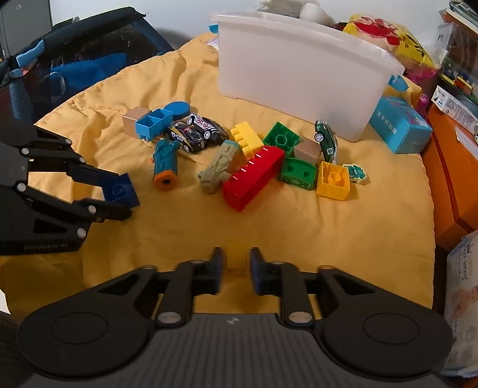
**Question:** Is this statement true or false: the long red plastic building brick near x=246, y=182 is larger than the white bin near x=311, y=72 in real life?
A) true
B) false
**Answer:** B)

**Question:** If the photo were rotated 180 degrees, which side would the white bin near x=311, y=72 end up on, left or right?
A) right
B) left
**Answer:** B)

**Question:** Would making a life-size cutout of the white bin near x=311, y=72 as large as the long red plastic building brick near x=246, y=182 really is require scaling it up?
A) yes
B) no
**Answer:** B)

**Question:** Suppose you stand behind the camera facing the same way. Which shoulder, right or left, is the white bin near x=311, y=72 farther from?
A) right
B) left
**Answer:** B)

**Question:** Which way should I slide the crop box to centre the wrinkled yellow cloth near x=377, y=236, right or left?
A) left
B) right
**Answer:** B)

